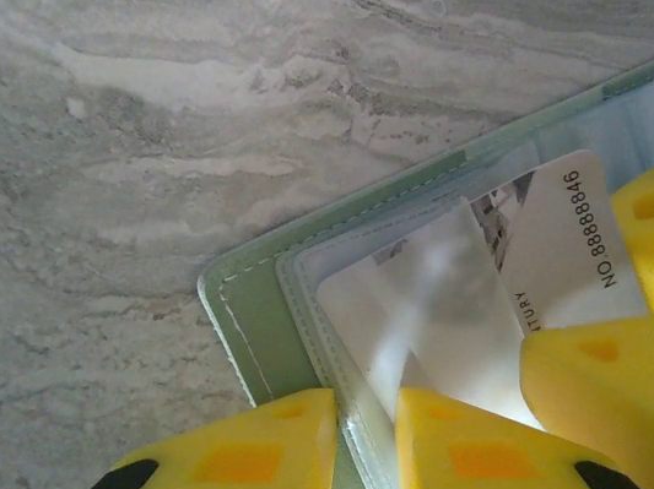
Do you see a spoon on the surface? No, there is no spoon in view.
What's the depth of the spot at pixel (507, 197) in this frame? 0.089 meters
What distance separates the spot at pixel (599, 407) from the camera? 0.064 meters
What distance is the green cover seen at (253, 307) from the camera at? 0.087 meters
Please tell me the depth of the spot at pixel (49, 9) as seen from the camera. 0.069 meters
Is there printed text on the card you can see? Yes, the card has printed text on it.
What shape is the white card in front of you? Rectangular with rounded corners
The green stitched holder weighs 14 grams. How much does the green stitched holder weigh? The green stitched holder weighs 14 grams.
